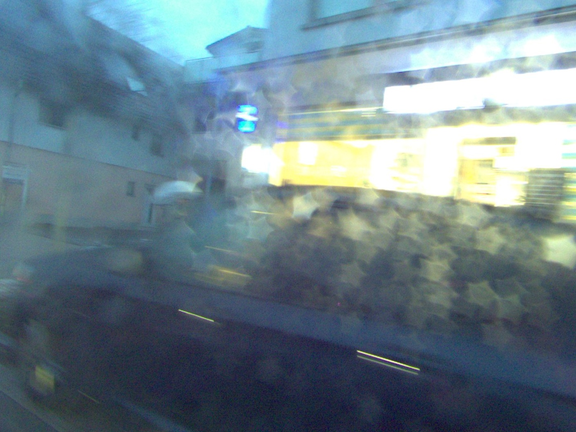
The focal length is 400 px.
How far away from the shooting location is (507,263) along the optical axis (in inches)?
58.5

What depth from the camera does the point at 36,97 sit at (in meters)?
15.9

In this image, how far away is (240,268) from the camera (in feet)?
9.22

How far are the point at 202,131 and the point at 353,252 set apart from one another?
66.9ft

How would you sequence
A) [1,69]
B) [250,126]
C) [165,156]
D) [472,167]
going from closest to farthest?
[1,69], [250,126], [472,167], [165,156]

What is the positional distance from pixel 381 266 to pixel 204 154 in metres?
20.1

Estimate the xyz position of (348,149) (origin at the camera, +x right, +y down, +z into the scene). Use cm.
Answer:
(133, -139, 888)

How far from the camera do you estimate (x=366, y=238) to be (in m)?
1.79

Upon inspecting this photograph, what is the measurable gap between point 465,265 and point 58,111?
868 inches

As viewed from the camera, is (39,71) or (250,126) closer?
(39,71)

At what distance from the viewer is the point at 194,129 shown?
21.6 meters

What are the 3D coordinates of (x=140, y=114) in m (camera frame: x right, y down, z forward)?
(-1.79, -1.18, 5.07)

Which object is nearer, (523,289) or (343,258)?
(523,289)

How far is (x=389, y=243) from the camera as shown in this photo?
67.7 inches

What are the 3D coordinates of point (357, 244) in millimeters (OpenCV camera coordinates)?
(312, 121, 1772)

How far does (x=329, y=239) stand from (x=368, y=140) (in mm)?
4922

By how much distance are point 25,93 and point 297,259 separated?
17.4 meters

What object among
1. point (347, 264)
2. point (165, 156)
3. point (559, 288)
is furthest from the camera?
point (165, 156)

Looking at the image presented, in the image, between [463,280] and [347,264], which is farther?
[347,264]

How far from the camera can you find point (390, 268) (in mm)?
1671

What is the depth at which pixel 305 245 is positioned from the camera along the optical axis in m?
1.87

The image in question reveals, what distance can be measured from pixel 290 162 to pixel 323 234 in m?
5.90

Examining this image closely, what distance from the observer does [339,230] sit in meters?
1.92
